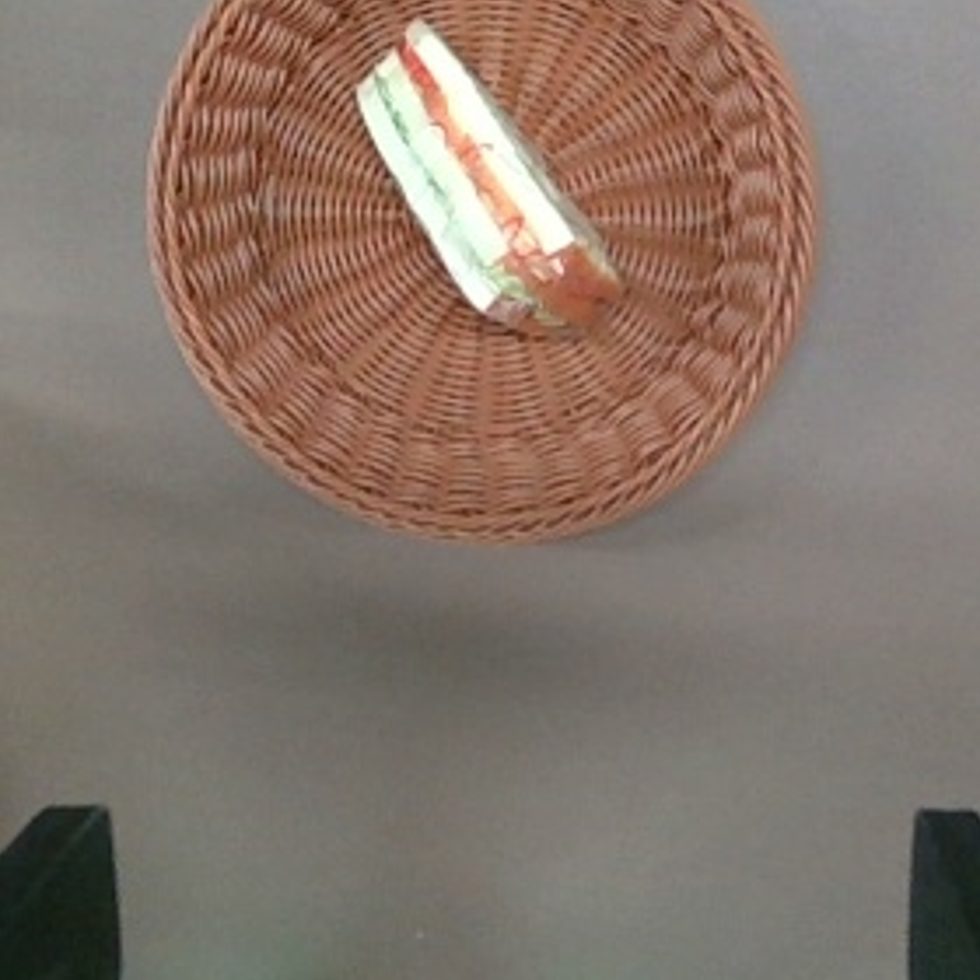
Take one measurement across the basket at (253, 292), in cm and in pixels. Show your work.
True size: about 29.1 cm
Edge pixels: (148, 204), (817, 204)
Apparent size = 817 - 148 = 669 px
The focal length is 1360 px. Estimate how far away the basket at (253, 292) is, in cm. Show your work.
Depth = focal length * true size / apparent size = 1360 * 29.1 / 669 = 59.2 cm
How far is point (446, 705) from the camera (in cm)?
69.5
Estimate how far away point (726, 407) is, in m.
0.611
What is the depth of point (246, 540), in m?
0.677
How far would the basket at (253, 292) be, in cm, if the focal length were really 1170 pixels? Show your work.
Depth = focal length * true size / apparent size = 1170 * 29.1 / 669 = 50.9 cm
